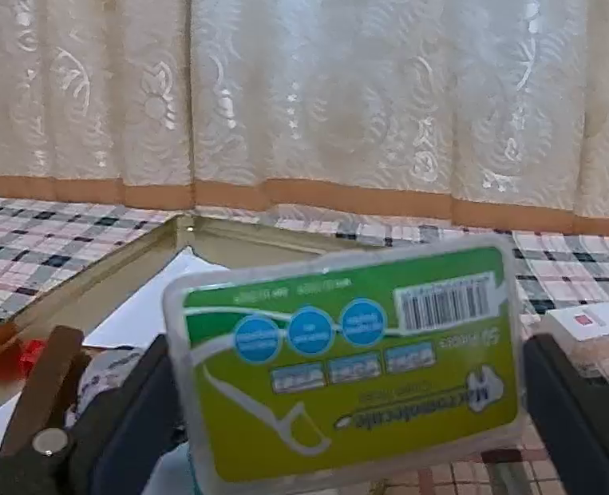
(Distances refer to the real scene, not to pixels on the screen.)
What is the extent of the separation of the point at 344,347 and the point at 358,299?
1.0cm

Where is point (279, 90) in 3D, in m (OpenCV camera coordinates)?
(-0.028, -0.164, 0.496)

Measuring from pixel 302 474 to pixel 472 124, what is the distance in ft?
1.50

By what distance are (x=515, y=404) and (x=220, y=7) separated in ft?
1.47

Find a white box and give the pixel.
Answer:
(595, 328)

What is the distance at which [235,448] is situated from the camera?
0.316 ft

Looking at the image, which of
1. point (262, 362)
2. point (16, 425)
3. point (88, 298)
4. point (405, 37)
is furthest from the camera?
point (405, 37)

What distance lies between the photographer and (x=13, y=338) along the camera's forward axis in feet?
0.74

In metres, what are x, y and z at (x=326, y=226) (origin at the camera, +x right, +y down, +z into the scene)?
(0.023, -0.022, 0.505)

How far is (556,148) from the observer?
0.47m

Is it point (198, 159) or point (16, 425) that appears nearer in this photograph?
point (16, 425)

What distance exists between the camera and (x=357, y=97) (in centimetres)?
48.1

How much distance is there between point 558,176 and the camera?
0.48 metres

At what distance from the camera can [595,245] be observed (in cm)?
48.1

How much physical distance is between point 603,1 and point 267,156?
414 millimetres

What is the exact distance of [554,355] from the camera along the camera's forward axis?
0.311 ft

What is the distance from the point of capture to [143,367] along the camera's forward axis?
98mm

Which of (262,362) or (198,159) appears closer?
(262,362)

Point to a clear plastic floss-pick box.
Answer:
(348, 360)
